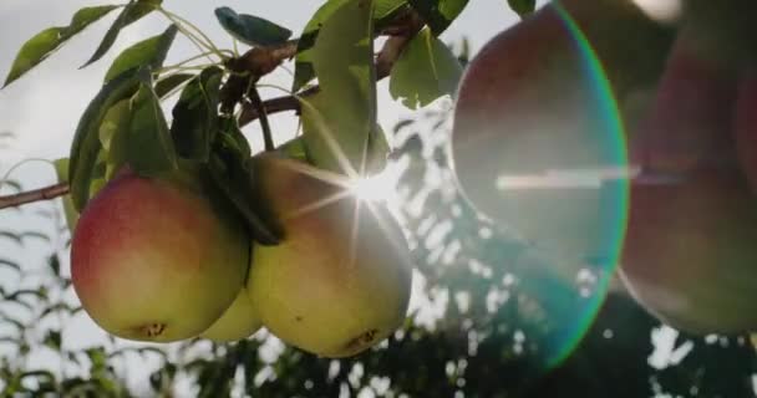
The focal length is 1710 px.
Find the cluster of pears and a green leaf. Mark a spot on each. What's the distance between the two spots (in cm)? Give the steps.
Cluster of pears: pixel (233, 275), depth ≈ 68.9 cm
Green leaf: pixel (91, 134), depth ≈ 68.3 cm
Gap in the image plane ≈ 8.0 cm
Depth gap = 68.9 - 68.3 = 0.6 cm
Distance = √(gap in the image plane² + depth gap²) = √(8.0² + 0.6²) = 8.0 cm
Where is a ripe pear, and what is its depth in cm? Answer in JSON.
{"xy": [328, 264], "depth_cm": 68.8}
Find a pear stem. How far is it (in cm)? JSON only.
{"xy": [262, 118], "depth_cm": 73.0}
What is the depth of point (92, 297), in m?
0.70
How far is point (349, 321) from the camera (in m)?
0.69
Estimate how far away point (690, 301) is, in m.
0.46
